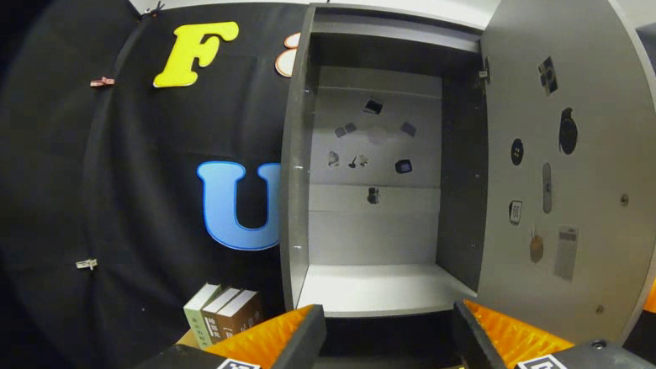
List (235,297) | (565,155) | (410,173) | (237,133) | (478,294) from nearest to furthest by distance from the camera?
(565,155) < (478,294) < (235,297) < (410,173) < (237,133)

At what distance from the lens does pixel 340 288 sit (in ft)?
1.698

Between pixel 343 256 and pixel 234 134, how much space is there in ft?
1.883

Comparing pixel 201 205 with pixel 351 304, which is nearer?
pixel 351 304

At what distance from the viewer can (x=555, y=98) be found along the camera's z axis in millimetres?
237

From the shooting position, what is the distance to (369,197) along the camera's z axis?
0.707 meters

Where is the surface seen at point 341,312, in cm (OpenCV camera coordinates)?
(1.2, 24.8, 41.5)

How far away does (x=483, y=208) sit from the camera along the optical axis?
457 millimetres

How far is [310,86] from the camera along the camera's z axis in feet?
1.858

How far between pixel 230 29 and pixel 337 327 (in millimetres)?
1214

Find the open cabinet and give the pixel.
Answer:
(296, 210)

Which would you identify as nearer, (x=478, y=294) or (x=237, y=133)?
(x=478, y=294)

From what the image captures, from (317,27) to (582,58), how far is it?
46.5 cm

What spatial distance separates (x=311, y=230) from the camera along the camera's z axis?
0.705 m

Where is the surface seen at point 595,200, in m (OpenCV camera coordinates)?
(0.274, 0.022, 0.175)

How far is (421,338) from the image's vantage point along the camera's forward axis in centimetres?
54.2

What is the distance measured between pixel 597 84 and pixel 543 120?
0.112m

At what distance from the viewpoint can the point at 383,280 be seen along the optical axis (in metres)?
0.561
